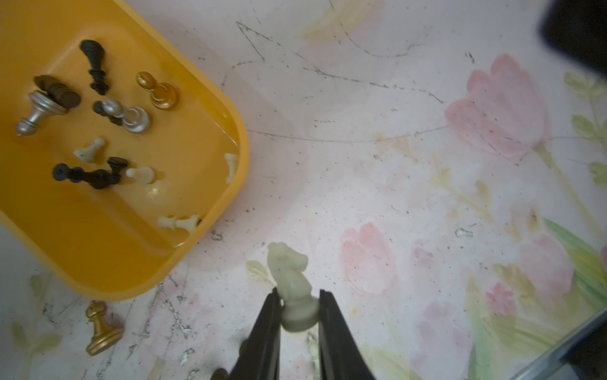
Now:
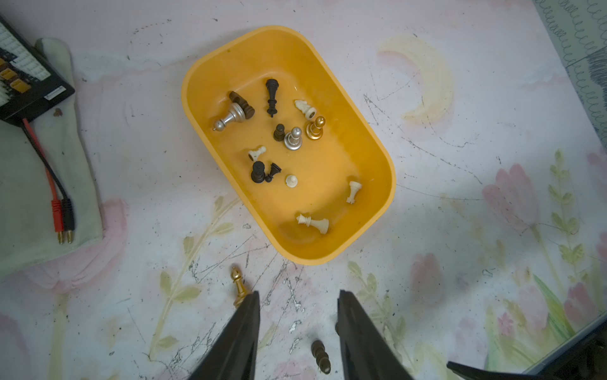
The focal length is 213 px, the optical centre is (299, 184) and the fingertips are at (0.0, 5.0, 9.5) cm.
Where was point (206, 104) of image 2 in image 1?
[12, 102]
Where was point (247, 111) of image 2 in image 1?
[58, 98]
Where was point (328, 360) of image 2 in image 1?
out of view
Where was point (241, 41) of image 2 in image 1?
out of view
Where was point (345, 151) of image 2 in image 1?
[212, 114]
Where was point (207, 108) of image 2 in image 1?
[14, 108]
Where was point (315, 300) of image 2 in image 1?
[208, 320]
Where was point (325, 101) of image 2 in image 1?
[162, 54]
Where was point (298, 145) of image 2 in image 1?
[141, 124]
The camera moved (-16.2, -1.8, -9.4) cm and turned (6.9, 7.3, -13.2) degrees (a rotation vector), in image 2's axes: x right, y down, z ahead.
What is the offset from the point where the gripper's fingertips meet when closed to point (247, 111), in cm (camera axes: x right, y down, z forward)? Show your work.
Match in image 1: (58, 98)
Lens distortion: small
With the camera's turn undone = (58, 98) rotated by (-6.9, -7.3, 13.2) degrees = (32, 55)
Parallax in x = 32 − 247 = -215 px
Pixels from centre = 32 − 299 = -267 px
Depth = (focal length × move right − pixels from centre × move ahead) / parallax = (213 × (-16.2) − (-267) × (-9.4)) / (-215) = (-3450.6 − 2509.8) / (-215) = -5960.4 / (-215) = 27.7 cm
Right of the camera ≈ -6.8 cm
Down from the camera ≈ -8.9 cm
From the fingertips = (right, down, depth) − fingertips = (-6.8, -8.9, 27.7) − (0.0, 5.0, 9.5) = (-6.8, -13.9, 18.2) cm
Between the fingers? no
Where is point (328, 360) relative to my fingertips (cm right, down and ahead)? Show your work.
Match in image 1: out of view, so can't triangulate
Depth by eye ≈ 23.2 cm
Right of the camera ≈ 3.2 cm
Down from the camera ≈ 18.0 cm
From the fingertips = (right, down, depth) − fingertips = (3.2, 18.0, 23.2) − (0.0, 5.0, 9.5) = (3.2, 13.0, 13.7) cm
Between the fingers? no
